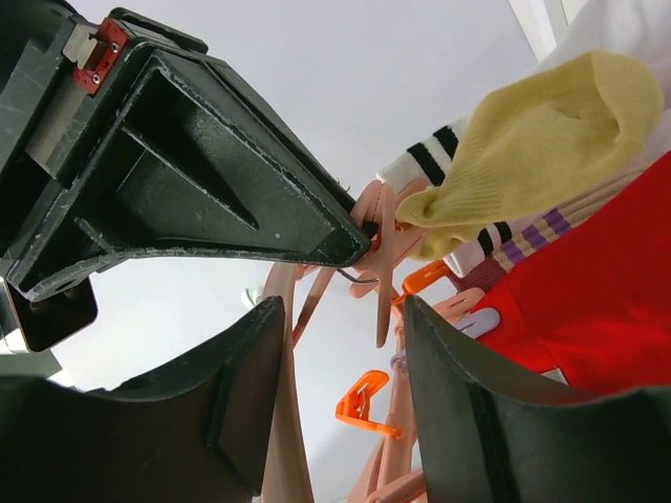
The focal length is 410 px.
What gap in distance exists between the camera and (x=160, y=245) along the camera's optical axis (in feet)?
0.439

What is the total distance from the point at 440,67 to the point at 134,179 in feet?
1.930

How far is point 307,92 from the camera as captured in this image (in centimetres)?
63.3

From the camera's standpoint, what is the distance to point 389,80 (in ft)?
2.045

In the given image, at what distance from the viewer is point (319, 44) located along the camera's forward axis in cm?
61.9

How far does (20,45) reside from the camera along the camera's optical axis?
119 mm

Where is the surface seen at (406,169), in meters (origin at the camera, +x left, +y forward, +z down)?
(-0.038, 0.239, -0.048)

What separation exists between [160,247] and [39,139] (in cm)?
4.4

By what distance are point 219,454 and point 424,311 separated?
0.223ft

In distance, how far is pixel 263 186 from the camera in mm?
123

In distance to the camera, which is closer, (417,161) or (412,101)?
(417,161)

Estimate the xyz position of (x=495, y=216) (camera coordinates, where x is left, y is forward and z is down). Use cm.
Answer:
(-6.3, 16.8, -1.5)

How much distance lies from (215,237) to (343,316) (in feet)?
1.914

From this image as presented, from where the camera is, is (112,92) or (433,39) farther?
(433,39)

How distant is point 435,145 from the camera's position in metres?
0.238

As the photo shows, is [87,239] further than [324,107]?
No

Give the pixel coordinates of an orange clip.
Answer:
(362,396)

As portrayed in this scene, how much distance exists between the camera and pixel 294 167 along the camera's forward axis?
0.124 meters
